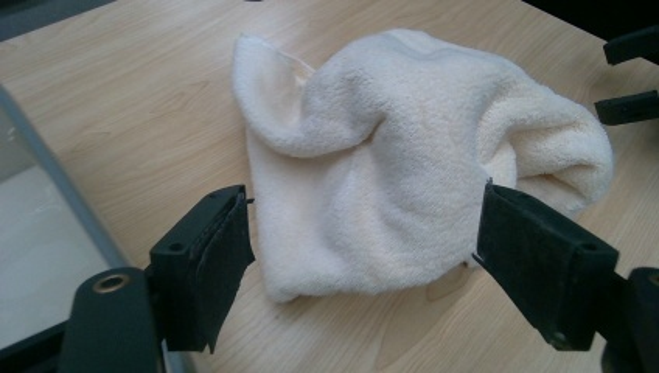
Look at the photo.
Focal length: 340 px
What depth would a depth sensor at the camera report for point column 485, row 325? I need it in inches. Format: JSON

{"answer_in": 8.6}

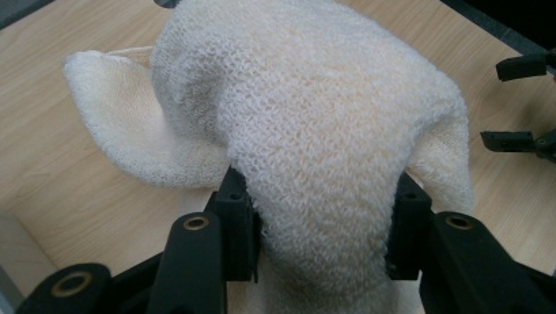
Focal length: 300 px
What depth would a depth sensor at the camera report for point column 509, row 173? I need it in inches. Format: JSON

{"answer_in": 12.1}

